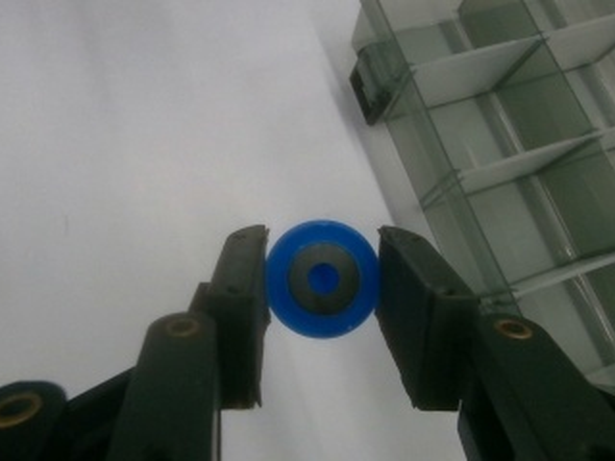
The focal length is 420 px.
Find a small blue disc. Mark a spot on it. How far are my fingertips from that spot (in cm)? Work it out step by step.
Where the fingertips would meet: at (316, 254), depth ≈ 11.2 cm
Small blue disc: at (314, 250), depth ≈ 8.7 cm
Forward = object depth - fingertip depth = 8.7 - 11.2 = -2.5 cm
Right of the fingertips ≈ -0.2 cm
Down from the fingertips ≈ -0.2 cm
Straight-line distance = √(forward² + right² + down²) = √((-2.5)² + (-0.2)² + (-0.2)²) = 2.5 cm
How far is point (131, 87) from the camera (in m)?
0.20
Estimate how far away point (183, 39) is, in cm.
21.1
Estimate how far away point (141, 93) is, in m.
0.20
